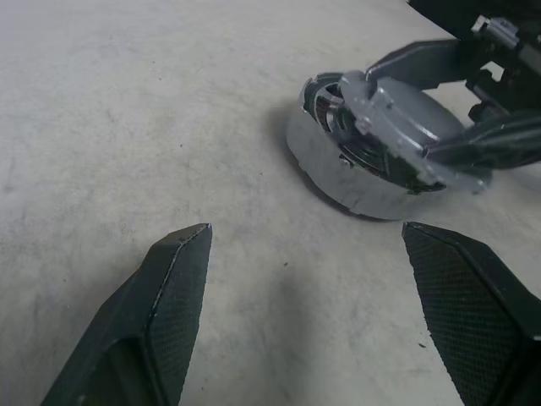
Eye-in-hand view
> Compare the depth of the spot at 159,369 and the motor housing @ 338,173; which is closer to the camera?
That's the spot at 159,369.
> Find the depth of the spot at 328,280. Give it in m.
Its depth is about 0.116 m.
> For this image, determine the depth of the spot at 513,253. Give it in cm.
Maybe 17.0 cm.
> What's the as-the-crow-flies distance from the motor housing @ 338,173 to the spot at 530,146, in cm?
8.1 cm or so.
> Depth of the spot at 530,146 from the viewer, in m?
Roughly 0.134 m.
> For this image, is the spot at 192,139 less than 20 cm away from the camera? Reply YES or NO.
YES
